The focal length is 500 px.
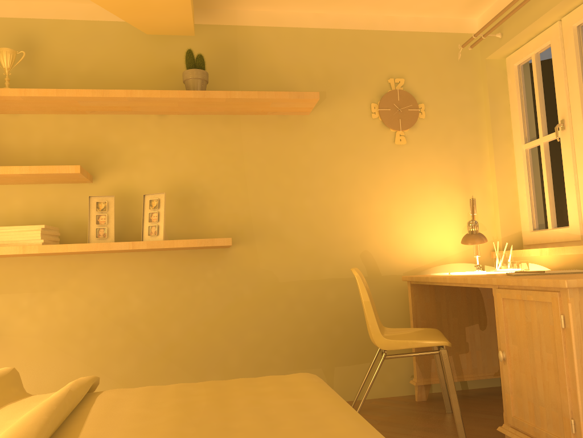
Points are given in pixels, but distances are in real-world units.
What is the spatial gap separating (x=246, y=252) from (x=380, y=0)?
1.74 m

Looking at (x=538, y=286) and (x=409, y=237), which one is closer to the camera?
(x=538, y=286)

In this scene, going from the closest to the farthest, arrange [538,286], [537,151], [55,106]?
[538,286] < [55,106] < [537,151]

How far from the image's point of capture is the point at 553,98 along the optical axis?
2.92m

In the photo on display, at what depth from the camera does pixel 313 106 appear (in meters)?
2.96

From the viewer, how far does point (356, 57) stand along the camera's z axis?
10.6 feet

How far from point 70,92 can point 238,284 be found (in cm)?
137

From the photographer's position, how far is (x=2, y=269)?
2.74m

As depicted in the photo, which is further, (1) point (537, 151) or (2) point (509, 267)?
(1) point (537, 151)

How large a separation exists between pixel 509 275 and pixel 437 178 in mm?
1138

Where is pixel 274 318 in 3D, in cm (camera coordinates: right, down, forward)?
(-10, 58, 296)

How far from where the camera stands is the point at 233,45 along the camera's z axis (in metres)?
3.09

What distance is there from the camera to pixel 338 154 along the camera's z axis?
314cm

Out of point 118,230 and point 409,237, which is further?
point 409,237

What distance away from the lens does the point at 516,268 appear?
283 centimetres

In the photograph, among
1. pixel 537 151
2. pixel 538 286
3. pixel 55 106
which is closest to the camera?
pixel 538 286

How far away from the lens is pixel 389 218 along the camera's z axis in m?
3.15

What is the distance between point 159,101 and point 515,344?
6.89 feet

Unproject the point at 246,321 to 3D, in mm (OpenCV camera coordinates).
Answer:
(-260, 598, 2937)

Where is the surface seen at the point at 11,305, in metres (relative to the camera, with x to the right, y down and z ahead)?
(-1.52, 0.47, 2.73)

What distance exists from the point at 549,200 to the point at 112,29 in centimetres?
276

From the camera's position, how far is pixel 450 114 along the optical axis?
329cm

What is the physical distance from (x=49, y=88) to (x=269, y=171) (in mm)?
1337
